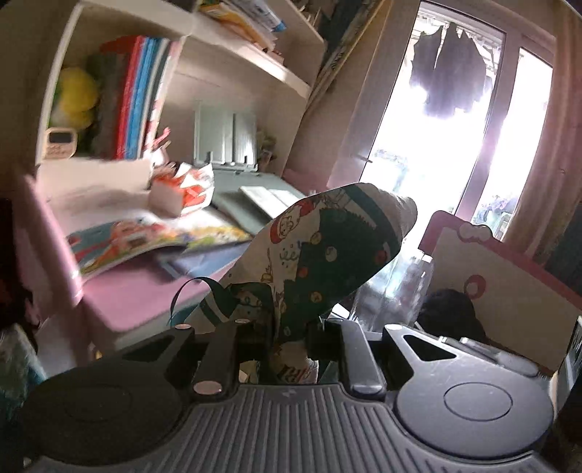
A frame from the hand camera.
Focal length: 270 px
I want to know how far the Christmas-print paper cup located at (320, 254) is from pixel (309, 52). Around 52.5 in.
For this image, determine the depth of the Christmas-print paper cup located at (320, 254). 4.2 in, roughly.
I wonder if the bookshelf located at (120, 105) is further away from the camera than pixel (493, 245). No
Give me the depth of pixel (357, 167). Maybe 52.3 in.
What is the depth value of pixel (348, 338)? The camera is 3.4 in from pixel (348, 338).
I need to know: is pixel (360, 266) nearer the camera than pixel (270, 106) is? Yes
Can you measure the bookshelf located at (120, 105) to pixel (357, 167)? It comes to 44.9 in.
